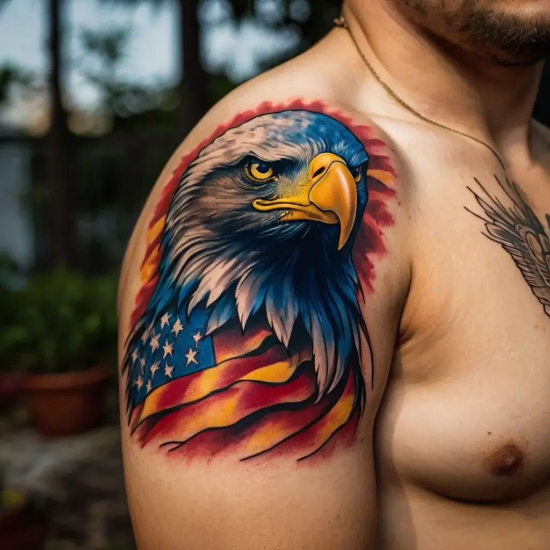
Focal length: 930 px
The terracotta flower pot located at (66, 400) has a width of 0.22 metres.
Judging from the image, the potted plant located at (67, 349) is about 0.46 metres long.
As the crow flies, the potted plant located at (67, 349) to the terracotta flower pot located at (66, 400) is 0.15 metres.
